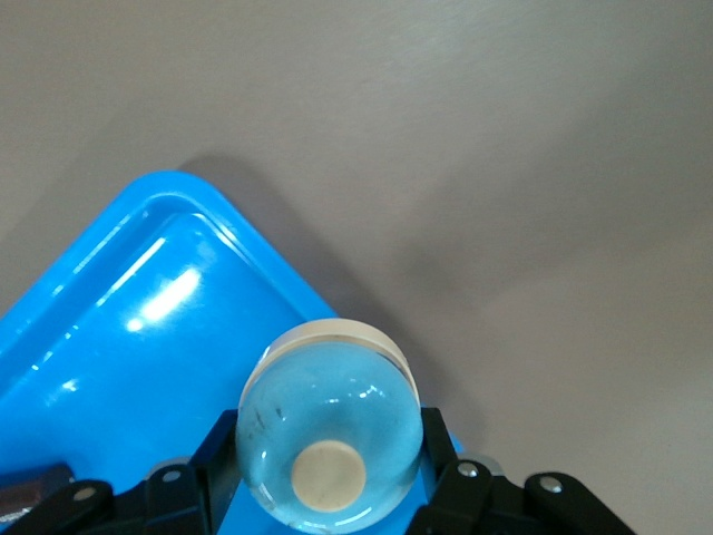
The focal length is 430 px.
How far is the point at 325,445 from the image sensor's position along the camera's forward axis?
0.11m

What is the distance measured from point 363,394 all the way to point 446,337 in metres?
0.16

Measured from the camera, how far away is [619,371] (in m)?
0.27

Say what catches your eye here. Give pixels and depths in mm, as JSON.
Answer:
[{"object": "bell", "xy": [330, 424], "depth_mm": 115}]

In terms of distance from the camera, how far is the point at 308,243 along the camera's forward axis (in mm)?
257

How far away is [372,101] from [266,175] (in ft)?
0.24

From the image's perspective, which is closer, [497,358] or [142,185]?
[142,185]

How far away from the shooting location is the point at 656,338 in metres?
0.26

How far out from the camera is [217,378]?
26.9cm

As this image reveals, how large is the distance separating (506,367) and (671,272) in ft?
0.37

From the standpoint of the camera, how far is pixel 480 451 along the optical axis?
285mm

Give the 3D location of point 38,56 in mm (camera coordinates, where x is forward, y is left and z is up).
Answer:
(237, 178, 118)

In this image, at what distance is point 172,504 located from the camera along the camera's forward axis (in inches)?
3.89

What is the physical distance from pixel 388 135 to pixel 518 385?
0.573ft

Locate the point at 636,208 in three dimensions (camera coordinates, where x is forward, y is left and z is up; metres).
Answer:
(0.247, -0.160, 0.035)

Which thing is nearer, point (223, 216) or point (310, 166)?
point (223, 216)

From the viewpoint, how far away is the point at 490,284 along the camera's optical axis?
0.851 ft

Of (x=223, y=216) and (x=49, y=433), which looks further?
(x=49, y=433)
